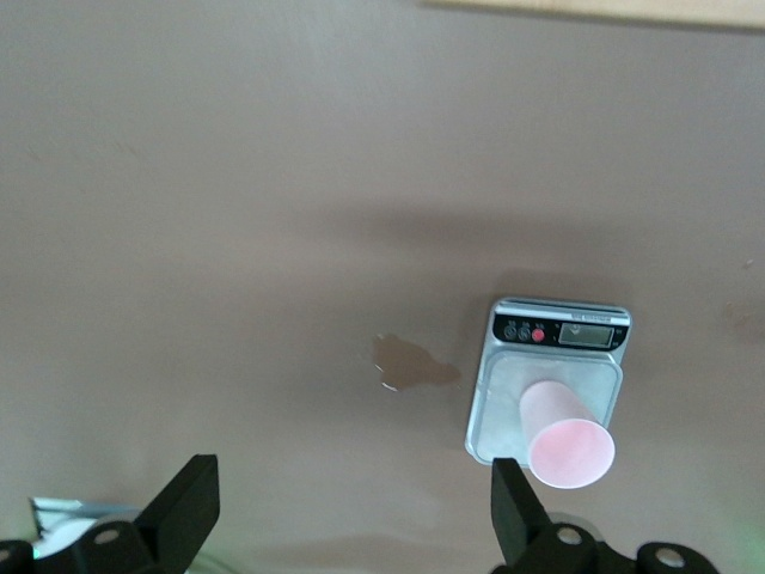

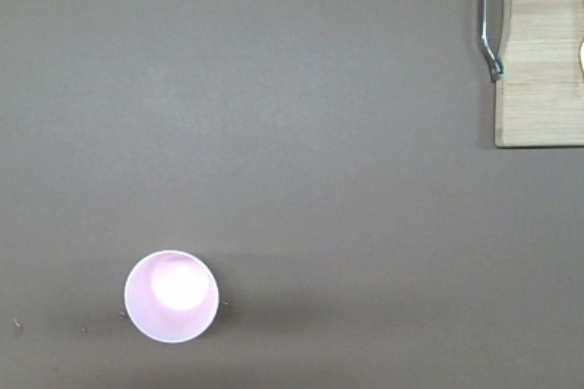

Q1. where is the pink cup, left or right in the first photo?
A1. Right

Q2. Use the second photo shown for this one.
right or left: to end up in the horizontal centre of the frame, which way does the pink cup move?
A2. Right

